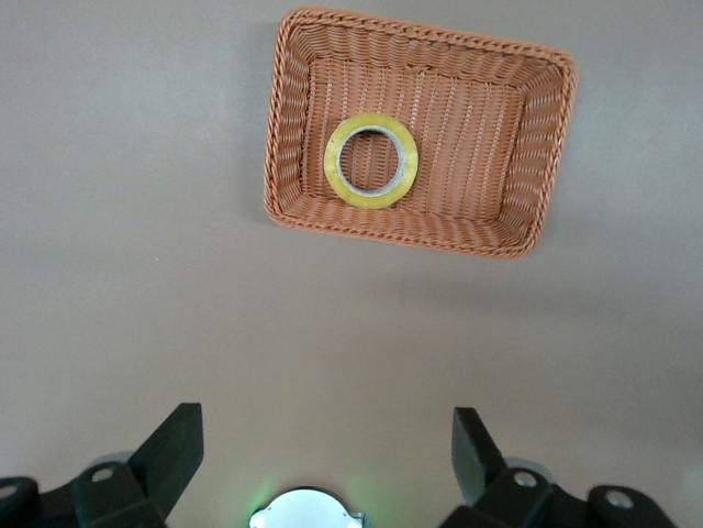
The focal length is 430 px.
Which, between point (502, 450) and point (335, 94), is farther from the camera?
point (502, 450)

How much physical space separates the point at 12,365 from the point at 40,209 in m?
0.25

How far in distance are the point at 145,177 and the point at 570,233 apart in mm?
586

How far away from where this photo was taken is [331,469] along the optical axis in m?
0.69

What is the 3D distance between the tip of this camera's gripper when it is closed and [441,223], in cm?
44.3

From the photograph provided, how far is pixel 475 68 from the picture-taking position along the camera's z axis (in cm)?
51.1

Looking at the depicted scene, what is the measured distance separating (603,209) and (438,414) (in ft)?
1.26

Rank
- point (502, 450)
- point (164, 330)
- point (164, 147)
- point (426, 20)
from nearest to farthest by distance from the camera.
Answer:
point (426, 20) < point (164, 147) < point (164, 330) < point (502, 450)

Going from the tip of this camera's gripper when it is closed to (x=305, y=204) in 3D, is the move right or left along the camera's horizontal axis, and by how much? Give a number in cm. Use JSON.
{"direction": "left", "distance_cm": 5.4}

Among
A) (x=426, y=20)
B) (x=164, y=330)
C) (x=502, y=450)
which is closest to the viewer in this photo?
(x=426, y=20)

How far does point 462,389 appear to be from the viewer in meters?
0.66

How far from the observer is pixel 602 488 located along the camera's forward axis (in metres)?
0.10

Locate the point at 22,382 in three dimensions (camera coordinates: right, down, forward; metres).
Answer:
(-0.509, 0.174, 0.646)

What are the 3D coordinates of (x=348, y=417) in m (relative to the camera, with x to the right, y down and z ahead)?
(-0.010, 0.233, 0.667)

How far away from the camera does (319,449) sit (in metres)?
0.68

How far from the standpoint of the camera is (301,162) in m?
0.56

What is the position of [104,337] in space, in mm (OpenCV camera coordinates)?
(-371, 101, 628)

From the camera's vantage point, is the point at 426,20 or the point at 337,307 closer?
the point at 426,20

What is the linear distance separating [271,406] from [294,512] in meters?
0.18

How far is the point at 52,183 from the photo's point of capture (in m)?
0.57

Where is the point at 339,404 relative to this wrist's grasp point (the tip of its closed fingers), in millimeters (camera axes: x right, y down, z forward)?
(-13, 148, 497)

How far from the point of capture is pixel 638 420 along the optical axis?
26.49 inches

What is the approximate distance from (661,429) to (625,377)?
0.12m

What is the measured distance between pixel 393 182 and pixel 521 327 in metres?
0.29

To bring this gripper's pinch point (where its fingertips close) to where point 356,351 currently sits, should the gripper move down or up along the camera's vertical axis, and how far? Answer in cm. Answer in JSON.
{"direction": "down", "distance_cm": 6.1}

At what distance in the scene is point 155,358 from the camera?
63.8cm

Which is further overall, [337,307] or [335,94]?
[337,307]
